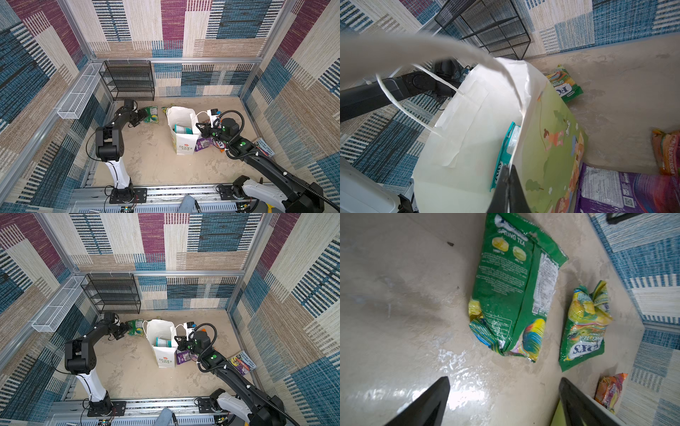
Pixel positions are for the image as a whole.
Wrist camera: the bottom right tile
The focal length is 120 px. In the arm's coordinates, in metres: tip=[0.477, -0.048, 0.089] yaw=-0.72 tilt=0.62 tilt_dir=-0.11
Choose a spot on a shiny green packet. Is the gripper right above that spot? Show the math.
Shiny green packet: at (505, 286)
Where the gripper would land: (474, 351)
Gap right in the image ~ 0.025 m
Gap up in the image ~ 0.076 m
Image right, in the arm's axes = (cos(yaw), sin(yaw)) = (cos(-0.72), sin(-0.72)) = (0.752, -0.659)
Image up, in the arm's axes = (-sin(yaw), cos(yaw)) = (0.659, 0.752)
Move = gap right * image right + gap up * image up = 0.025 * (0.752, -0.659) + 0.076 * (0.659, 0.752) = (0.069, 0.041) m
Goal = tip + move = (0.477, -0.048) + (0.069, 0.041) = (0.546, -0.007) m
Length of the move = sqrt(0.069**2 + 0.041**2) = 0.080 m
Lined up (within 0.02 m)? 0.080 >= 0.02, so no
